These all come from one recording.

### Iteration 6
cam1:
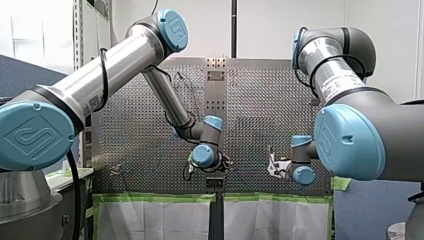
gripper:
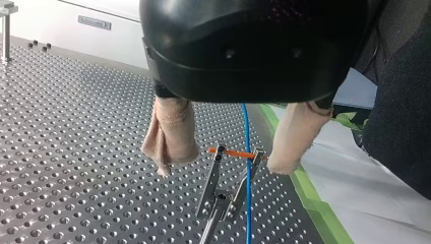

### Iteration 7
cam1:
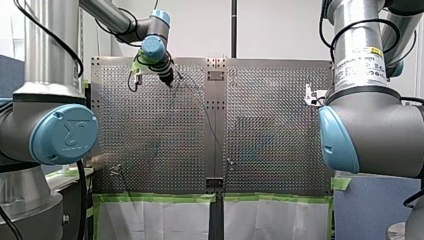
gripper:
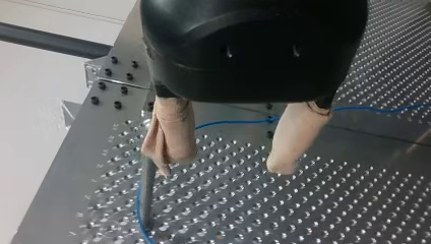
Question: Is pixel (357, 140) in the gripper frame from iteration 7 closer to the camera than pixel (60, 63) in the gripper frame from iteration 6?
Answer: yes

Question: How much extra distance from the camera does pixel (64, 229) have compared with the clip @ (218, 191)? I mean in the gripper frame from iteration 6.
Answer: 8.8 centimetres

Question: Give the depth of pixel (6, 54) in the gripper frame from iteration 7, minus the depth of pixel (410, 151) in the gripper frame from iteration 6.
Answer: 67.6 centimetres

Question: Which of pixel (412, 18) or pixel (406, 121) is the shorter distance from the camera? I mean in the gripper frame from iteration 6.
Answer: pixel (406, 121)

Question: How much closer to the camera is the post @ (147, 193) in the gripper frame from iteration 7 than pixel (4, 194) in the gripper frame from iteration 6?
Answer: 5.9 centimetres

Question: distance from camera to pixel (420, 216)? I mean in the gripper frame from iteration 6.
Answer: 55.7 centimetres

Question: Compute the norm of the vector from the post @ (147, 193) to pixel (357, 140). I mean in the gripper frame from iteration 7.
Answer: 34.2 centimetres

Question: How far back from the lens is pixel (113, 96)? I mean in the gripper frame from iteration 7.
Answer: 42.3 centimetres

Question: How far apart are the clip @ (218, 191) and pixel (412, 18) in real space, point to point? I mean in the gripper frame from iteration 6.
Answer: 114.1 centimetres

